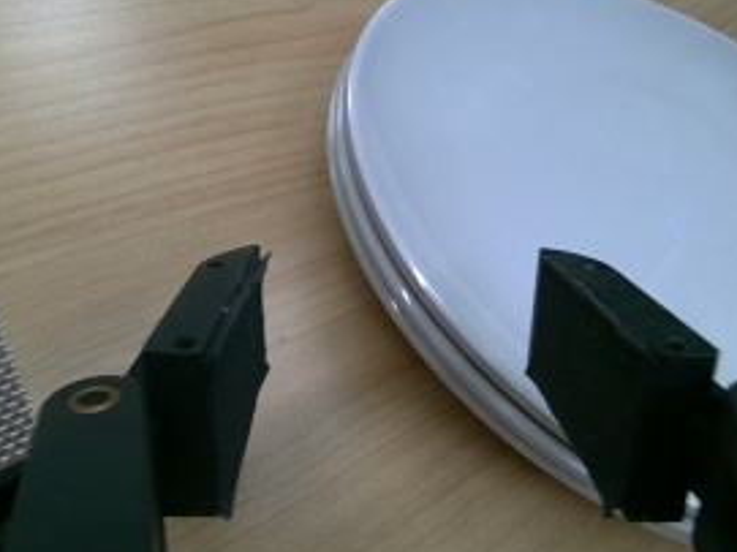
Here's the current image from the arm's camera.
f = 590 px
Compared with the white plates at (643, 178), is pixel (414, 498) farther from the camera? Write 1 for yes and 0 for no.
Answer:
0
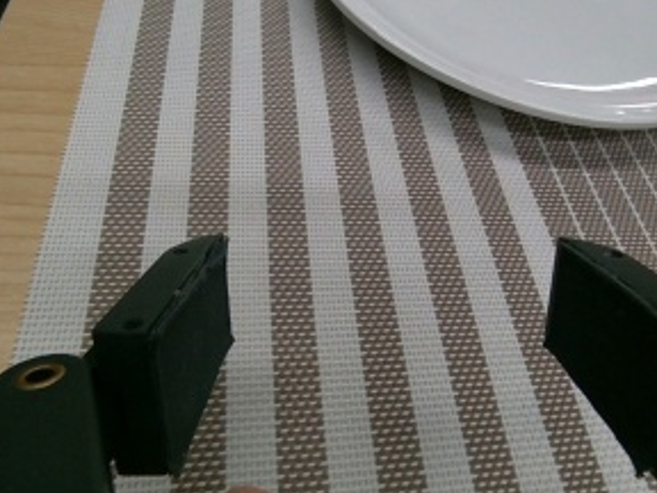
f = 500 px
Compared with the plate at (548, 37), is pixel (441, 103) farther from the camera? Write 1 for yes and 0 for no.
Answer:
0
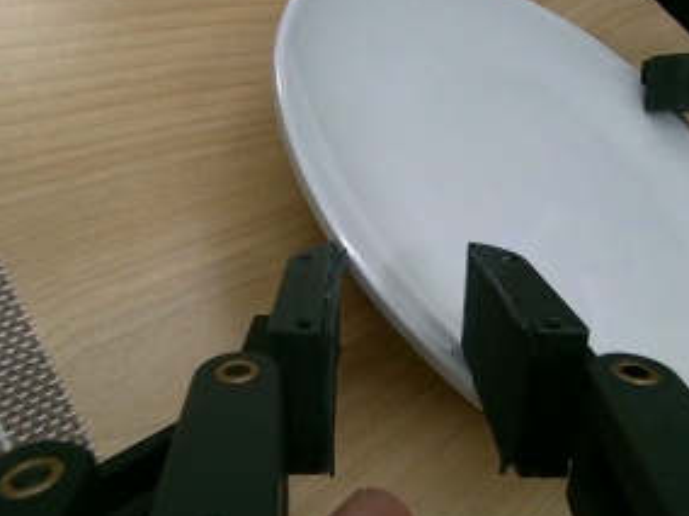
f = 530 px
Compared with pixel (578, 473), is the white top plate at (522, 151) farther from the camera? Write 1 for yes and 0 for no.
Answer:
1
